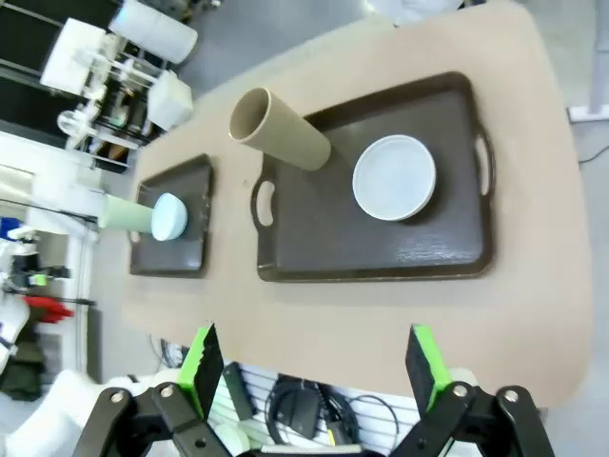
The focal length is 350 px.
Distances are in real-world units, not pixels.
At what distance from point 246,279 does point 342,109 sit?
1.294 feet

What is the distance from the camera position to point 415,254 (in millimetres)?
461

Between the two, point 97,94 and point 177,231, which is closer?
point 177,231

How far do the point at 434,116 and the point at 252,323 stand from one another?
0.523 metres

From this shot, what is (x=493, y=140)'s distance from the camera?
39.8 centimetres

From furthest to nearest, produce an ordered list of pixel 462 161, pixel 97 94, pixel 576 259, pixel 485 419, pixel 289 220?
pixel 97 94, pixel 289 220, pixel 462 161, pixel 576 259, pixel 485 419

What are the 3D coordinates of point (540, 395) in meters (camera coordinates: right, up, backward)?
(0.292, -0.187, -0.310)

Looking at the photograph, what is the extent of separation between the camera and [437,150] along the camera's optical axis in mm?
454

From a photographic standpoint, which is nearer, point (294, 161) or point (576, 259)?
point (576, 259)

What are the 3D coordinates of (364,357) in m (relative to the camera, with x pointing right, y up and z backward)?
(0.104, -0.179, -0.496)

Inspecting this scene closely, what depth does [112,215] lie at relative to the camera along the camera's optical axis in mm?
771

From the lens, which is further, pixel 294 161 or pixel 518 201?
pixel 294 161

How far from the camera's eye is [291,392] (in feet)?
2.127

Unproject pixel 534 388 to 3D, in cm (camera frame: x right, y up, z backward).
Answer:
(28.5, -17.9, -31.8)

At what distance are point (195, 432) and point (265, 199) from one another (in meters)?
0.616

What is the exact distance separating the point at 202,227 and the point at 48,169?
3.696m

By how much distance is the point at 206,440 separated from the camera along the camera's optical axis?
0.078 metres

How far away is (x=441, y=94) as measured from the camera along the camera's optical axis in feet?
1.486

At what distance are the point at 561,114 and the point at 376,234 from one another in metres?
0.324

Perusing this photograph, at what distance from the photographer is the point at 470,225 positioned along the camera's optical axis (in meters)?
0.411

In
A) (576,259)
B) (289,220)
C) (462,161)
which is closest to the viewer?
(576,259)

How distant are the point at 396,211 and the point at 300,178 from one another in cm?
24.0

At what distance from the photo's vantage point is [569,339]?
0.980 ft
